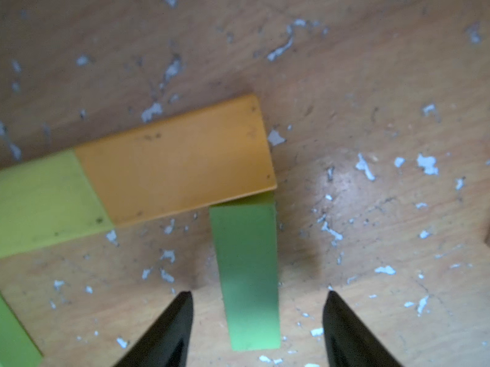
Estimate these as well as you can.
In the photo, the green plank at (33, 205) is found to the left of the gripper.
